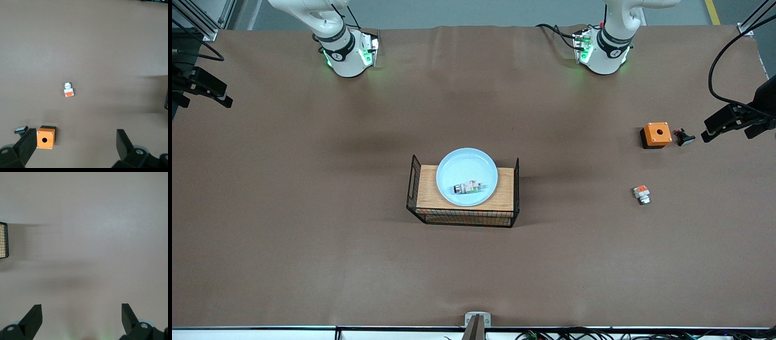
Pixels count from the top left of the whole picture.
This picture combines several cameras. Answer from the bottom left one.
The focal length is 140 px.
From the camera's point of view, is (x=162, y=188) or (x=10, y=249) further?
(x=10, y=249)

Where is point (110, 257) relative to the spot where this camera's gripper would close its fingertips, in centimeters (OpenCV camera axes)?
(12.5, -5.3, 46.9)

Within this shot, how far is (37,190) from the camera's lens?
0.62 m

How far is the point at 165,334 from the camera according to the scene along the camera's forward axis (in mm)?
93

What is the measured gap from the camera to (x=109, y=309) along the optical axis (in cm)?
66.7

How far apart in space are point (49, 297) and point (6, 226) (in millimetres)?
394

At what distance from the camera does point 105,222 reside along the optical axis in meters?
0.61

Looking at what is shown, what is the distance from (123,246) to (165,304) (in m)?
0.36

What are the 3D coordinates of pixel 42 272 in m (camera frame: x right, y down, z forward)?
(-0.201, 0.079, 0.667)

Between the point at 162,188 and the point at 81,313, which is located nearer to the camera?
the point at 162,188

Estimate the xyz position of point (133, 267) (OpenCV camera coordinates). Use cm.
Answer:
(23.5, 5.4, 63.0)

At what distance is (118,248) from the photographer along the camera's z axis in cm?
62.4

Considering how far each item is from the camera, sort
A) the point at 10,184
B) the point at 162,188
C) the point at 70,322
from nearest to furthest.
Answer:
the point at 162,188
the point at 10,184
the point at 70,322

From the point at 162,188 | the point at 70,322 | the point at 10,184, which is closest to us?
the point at 162,188

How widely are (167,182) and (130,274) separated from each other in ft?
1.45

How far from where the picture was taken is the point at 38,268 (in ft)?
2.18

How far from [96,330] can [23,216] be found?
663mm

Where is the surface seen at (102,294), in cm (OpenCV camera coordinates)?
(9.2, 19.0, 65.9)

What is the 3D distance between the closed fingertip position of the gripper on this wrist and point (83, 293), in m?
0.52

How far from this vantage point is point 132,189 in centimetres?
58.7

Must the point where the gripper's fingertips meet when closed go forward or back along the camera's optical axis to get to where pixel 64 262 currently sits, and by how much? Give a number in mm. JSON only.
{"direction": "forward", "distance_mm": 489}

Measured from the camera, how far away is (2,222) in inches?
24.37

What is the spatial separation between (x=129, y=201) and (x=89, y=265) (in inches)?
13.43

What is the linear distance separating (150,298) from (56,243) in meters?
0.53

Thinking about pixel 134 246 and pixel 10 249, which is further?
pixel 10 249

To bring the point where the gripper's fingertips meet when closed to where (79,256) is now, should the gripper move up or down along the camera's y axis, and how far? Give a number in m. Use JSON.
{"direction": "up", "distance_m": 0.056}

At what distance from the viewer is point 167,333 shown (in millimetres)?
91
